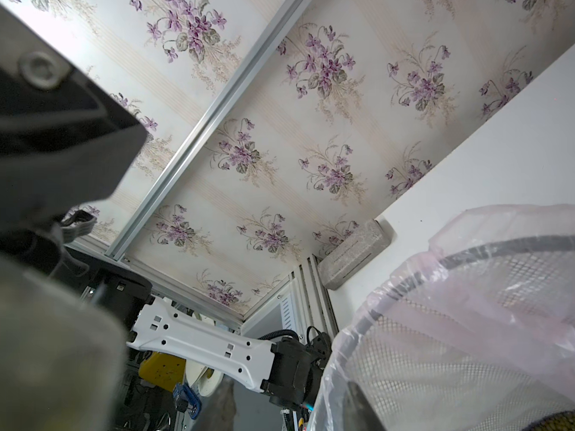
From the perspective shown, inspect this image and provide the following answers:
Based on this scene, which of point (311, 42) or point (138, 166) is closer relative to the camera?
point (311, 42)

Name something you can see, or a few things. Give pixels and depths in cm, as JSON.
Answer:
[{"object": "grey slab", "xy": [354, 253], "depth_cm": 59.6}, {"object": "pink liner", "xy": [541, 309], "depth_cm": 17.0}]

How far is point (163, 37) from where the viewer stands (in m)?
0.479

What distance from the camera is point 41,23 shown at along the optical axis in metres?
0.452

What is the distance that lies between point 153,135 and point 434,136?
1.871 feet

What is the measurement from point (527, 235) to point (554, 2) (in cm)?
61.3

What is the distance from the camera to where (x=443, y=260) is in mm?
178

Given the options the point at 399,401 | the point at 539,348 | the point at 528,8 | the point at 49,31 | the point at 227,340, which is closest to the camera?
the point at 539,348

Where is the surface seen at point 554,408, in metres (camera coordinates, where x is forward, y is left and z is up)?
(0.275, -0.258, -0.175)

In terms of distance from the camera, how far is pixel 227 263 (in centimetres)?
74.3

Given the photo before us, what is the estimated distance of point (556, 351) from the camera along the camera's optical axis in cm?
18.1

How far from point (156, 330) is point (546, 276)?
1.290ft

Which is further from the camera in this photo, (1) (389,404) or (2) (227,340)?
(2) (227,340)

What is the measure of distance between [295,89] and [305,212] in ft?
0.839

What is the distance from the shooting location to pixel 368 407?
7.3 centimetres

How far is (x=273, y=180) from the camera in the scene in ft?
2.096

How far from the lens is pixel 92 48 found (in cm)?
47.6

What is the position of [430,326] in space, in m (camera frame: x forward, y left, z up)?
(0.197, -0.098, -0.071)
